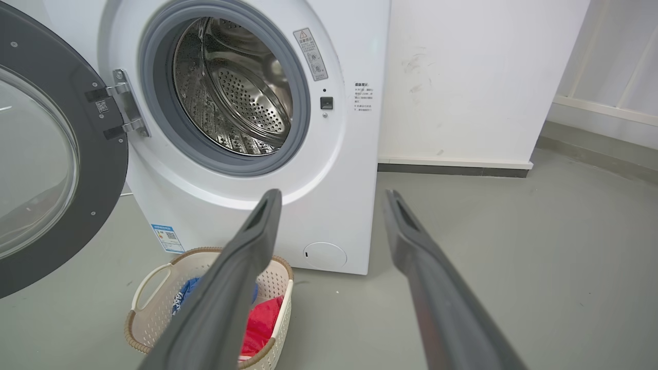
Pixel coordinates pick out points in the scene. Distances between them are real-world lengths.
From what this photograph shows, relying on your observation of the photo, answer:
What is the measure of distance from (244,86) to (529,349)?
1.030 m

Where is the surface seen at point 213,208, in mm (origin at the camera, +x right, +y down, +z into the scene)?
(-275, 61, 622)

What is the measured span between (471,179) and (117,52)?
1203 mm

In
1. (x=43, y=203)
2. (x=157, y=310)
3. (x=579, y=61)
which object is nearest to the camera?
(x=43, y=203)

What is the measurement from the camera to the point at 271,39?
40.7 cm

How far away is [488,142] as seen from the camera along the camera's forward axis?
3.318ft

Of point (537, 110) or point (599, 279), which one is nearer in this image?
point (599, 279)

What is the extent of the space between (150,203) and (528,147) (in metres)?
1.327

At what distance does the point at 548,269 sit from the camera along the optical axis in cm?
68.9

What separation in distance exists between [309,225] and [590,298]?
73.6cm

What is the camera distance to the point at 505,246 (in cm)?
76.7

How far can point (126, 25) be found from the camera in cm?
43.6

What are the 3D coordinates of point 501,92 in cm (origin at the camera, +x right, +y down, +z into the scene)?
(64.1, -33.2, 90.7)

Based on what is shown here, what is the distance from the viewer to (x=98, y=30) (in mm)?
432

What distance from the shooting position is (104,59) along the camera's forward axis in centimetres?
46.7

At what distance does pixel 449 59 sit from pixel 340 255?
76.8cm

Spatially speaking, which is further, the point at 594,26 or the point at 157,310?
the point at 594,26

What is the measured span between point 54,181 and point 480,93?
3.918 feet

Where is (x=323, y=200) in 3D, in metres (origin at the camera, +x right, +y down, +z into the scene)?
(-0.005, 0.036, 0.552)

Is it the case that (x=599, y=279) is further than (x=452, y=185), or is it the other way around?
(x=452, y=185)

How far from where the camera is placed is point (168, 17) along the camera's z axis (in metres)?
0.418

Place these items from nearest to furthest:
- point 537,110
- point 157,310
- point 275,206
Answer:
point 275,206, point 157,310, point 537,110

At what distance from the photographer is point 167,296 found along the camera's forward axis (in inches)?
22.24
